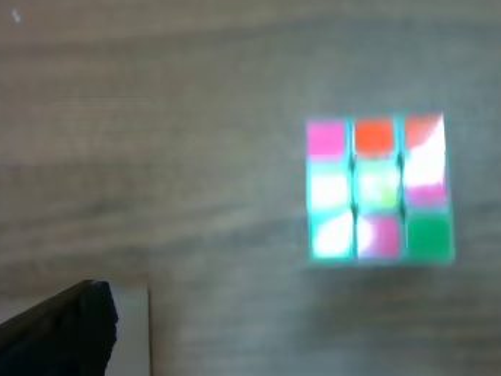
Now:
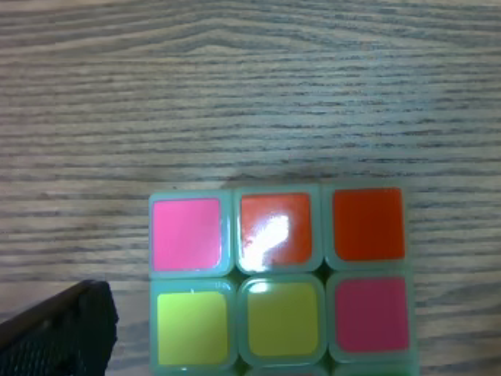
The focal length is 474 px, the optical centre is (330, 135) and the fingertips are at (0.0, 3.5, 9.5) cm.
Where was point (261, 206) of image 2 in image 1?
[366, 125]
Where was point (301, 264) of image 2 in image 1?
[387, 155]
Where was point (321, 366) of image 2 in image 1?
[398, 212]
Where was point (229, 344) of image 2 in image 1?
[349, 196]
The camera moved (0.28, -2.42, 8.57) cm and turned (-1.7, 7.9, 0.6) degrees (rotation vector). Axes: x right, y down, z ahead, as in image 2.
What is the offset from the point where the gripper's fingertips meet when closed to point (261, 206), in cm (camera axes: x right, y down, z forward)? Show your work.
Same point in image 1: (366, 125)
Lens distortion: small
Corrected for the turn = (366, 125) rotated by (1.7, -7.9, -0.6) degrees = (300, 111)
Shift in y = 111 - 206 = -95 px
Pixels from centre = 111 - 135 = -24 px
Depth = (focal length · move down - pixels from centre · move ahead) / shift = (474 · (-2.42) - (-24) · 8.57) / (-95) = (-1147.08 - (-205.68)) / (-95) = -941.4 / (-95) = 9.9 cm
Right of the camera = (x - centre x) · depth / focal length = (261 - 330) · 9.9 / 474 = -1.4 cm
Down from the camera = (y - centre y) · depth / focal length = (206 - 135) · 9.9 / 474 = 1.5 cm
Offset = (right, down, depth) - fingertips = (-1.4, 1.5, 9.9) - (0.0, 3.5, 9.5) = (-1.4, -2.0, 0.4) cm
Would closing now pinch that exact spot? maybe
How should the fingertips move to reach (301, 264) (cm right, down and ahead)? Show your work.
Same point in image 1: (387, 155)
Lens distortion: small
Corrected for the turn = (387, 155) rotated by (1.7, -7.9, -0.6) degrees = (321, 141)
Shift in y = 141 - 264 = -123 px
Pixels from centre = 141 - 135 = 6 px
Depth = (focal length · move down - pixels from centre · move ahead) / shift = (474 · (-2.42) - 6 · 8.57) / (-123) = (-1147.08 - 51.42) / (-123) = -1198.5 / (-123) = 9.7 cm
Right of the camera = (x - centre x) · depth / focal length = (301 - 330) · 9.7 / 474 = -0.6 cm
Down from the camera = (y - centre y) · depth / focal length = (264 - 135) · 9.7 / 474 = 2.6 cm
Offset = (right, down, depth) - fingertips = (-0.6, 2.6, 9.7) - (0.0, 3.5, 9.5) = (-0.6, -0.9, 0.2) cm
Would closing now pinch that exact spot? maybe
